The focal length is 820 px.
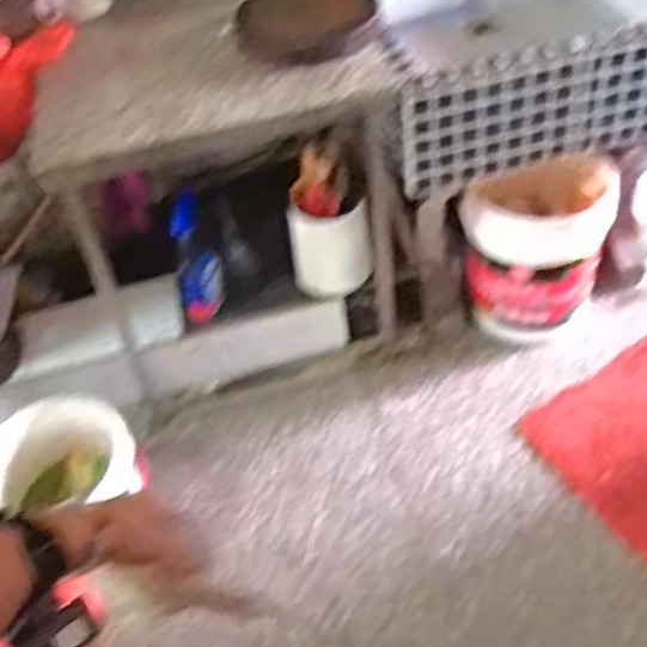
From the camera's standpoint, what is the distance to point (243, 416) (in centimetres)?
177.9

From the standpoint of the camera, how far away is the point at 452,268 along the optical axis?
1819 mm

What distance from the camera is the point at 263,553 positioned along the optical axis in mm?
1583

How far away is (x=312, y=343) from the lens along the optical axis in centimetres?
183.5

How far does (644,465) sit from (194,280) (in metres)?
0.95

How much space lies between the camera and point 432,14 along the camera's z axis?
68.03 inches

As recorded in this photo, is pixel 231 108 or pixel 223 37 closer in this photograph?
pixel 231 108

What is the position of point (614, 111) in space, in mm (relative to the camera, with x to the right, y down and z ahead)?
(519, -379, 1438)

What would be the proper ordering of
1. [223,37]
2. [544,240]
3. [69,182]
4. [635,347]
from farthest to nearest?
[635,347] > [544,240] > [223,37] > [69,182]

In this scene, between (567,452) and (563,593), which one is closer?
(563,593)

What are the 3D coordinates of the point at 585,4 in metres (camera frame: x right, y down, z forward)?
(0.568, -0.692, 1.724)

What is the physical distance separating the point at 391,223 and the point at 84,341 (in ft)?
2.27

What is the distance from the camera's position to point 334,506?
5.327 feet

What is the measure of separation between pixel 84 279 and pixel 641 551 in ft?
4.31

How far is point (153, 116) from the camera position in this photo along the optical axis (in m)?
1.27

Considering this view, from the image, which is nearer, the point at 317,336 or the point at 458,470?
the point at 458,470

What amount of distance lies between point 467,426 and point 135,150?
0.89 meters

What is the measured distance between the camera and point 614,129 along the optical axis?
147.2 cm

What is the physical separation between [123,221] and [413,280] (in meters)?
0.68

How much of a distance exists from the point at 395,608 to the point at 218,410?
1.852 feet

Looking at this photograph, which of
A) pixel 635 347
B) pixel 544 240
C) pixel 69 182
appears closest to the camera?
pixel 69 182

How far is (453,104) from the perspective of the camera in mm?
1327

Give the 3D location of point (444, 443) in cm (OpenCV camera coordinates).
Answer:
(24.6, 24.2, 169.6)
